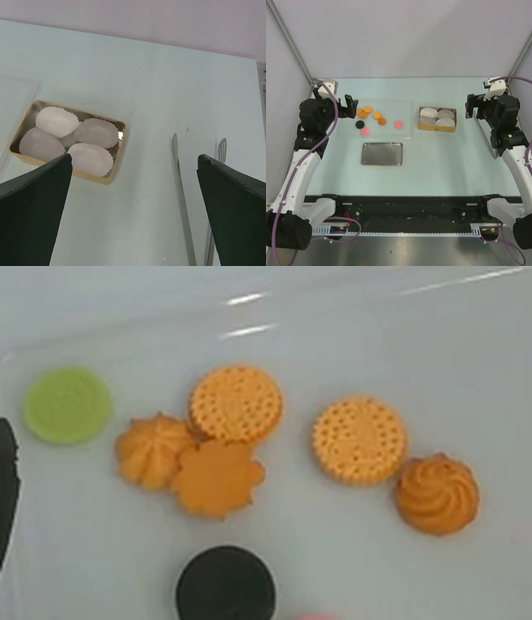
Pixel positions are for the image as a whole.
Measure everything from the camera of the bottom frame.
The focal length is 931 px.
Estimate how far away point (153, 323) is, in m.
0.522
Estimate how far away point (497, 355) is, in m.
0.510
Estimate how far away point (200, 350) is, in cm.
51.3
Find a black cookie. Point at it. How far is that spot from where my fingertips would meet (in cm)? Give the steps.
Where the fingertips would meet: at (281, 448), depth ≈ 14.9 cm
Black cookie: at (226, 597), depth ≈ 42.2 cm
Forward = object depth - fingertip depth = 42.2 - 14.9 = 27.3 cm
Right of the fingertips ≈ -2.8 cm
Down from the fingertips ≈ 10.1 cm
Total distance = √(forward² + right² + down²) = √(27.3² + (-2.8)² + 10.1²) = 29.2 cm
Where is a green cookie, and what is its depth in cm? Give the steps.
Pixel: (67, 404)
Edge pixels: (22, 404), (112, 404)
Apparent size = 112 - 22 = 90 px
Real size ≈ 4.7 cm
Depth = focal length × real size / apparent size = 931 × 4.7 / 90 = 48.6 cm
